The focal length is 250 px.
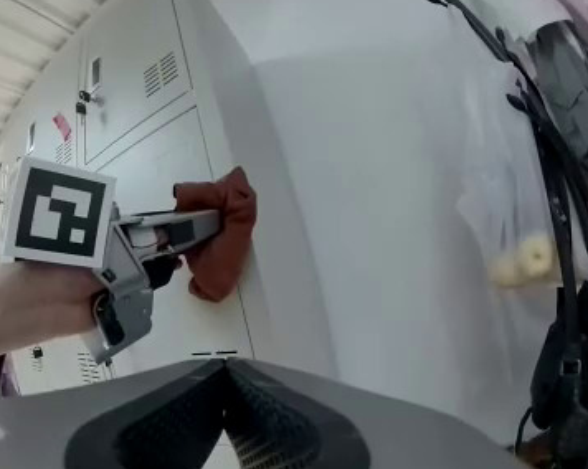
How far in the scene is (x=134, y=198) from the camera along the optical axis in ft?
1.019

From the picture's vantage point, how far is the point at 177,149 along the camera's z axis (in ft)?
0.977

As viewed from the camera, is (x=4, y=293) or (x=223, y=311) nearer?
(x=4, y=293)

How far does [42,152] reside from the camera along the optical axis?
15.69 inches

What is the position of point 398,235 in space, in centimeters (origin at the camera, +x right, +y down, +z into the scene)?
(26.7, 0.2, 64.2)

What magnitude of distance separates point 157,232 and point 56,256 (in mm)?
82

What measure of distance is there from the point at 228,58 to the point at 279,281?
0.457 meters

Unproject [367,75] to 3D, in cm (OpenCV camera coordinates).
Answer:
(23.5, -46.1, 68.1)

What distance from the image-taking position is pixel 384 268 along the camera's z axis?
0.642 meters

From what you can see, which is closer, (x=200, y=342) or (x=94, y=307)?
(x=94, y=307)

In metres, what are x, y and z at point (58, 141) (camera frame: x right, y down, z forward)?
(-0.514, -0.223, 0.381)

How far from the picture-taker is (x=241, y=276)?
26.7 cm

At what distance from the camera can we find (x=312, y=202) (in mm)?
689

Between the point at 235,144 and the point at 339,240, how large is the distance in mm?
433

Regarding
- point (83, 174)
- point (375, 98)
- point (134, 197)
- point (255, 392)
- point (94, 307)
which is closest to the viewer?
point (255, 392)

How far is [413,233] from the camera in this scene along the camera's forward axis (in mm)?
635

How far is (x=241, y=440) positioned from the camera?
0.279 ft

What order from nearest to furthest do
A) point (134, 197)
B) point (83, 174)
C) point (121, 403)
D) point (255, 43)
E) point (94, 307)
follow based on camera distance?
point (121, 403) → point (83, 174) → point (94, 307) → point (134, 197) → point (255, 43)

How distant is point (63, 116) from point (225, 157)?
1.592 ft

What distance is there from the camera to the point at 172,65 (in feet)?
1.026

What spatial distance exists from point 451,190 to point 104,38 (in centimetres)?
91.3

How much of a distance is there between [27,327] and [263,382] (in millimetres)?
170

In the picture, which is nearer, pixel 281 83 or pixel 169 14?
pixel 169 14
